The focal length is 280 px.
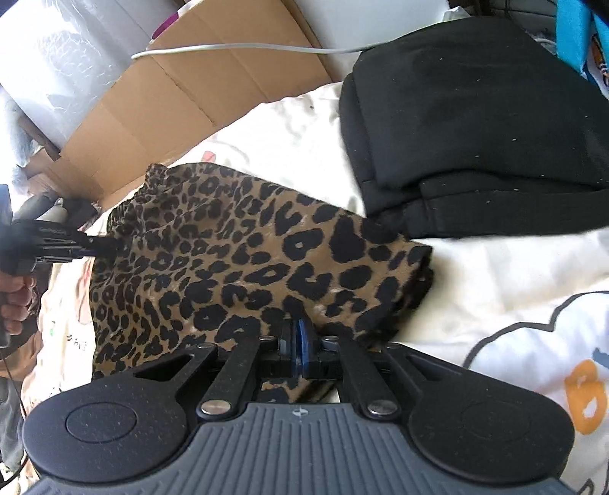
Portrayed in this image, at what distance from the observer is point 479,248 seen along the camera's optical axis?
5.55 inches

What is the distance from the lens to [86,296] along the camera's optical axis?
0.369 meters

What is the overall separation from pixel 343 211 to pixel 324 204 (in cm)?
1.8

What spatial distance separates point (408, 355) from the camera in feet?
0.270

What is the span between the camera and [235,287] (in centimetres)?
19.0

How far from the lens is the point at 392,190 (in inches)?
6.89

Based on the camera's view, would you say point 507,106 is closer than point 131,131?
Yes

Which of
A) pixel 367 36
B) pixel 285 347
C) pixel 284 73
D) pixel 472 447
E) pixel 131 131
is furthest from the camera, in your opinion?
pixel 131 131

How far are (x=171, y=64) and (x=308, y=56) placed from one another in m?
0.223

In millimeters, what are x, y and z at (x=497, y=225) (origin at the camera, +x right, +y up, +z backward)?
(110, 19, -132)

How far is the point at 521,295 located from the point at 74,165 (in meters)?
0.952

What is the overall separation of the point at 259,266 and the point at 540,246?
18.3 centimetres

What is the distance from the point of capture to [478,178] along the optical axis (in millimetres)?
136

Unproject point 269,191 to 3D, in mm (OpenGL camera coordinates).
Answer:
(-28, 56, -228)

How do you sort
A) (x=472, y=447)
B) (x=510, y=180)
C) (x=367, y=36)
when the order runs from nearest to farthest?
(x=472, y=447) → (x=510, y=180) → (x=367, y=36)

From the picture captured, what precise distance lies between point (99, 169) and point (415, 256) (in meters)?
0.803

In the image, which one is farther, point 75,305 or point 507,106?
point 75,305

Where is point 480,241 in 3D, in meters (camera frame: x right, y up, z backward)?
(0.104, 0.011, -0.141)

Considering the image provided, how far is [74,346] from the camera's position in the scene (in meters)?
0.320

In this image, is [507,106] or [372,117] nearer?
[507,106]

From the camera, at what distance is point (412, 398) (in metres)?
0.062

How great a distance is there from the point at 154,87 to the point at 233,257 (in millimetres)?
404

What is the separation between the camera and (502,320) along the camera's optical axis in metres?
0.116
